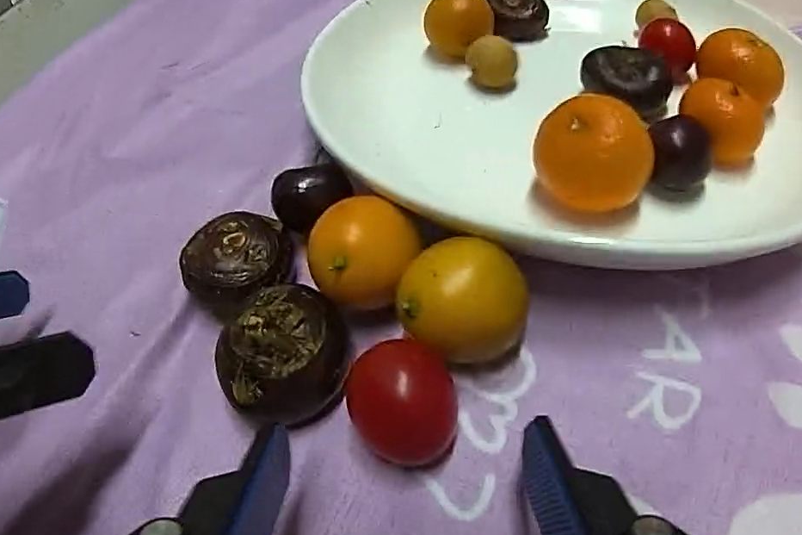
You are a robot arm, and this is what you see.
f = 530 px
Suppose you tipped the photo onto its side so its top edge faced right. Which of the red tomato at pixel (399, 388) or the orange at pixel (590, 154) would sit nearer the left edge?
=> The red tomato.
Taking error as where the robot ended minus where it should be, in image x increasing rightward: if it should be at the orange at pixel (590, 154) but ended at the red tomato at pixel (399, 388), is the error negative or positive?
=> Negative.
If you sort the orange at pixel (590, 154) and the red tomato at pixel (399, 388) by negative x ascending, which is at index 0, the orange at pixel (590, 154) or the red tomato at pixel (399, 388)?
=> The orange.
